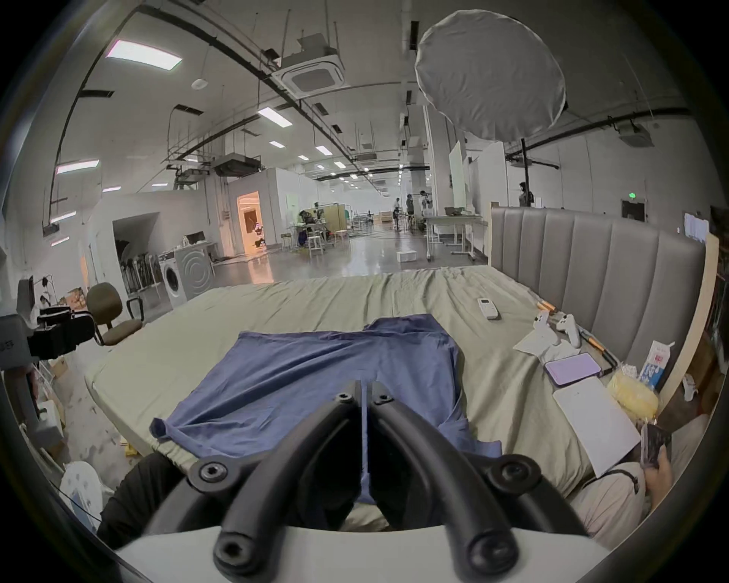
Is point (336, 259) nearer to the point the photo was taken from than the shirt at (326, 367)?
No
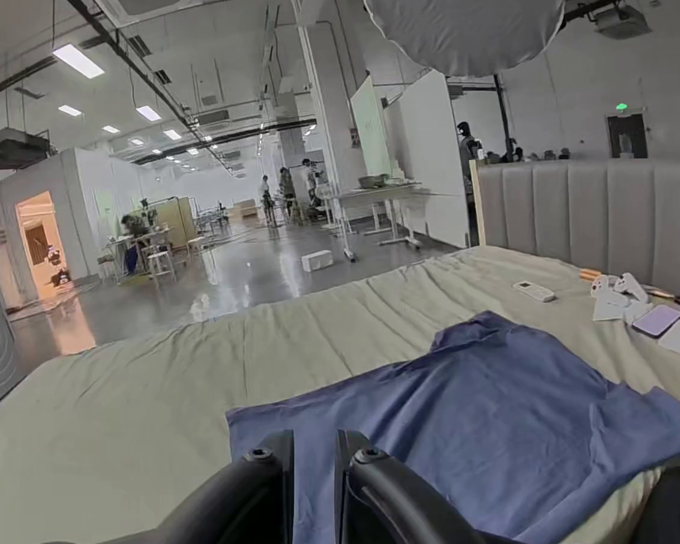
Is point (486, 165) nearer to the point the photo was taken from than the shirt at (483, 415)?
No
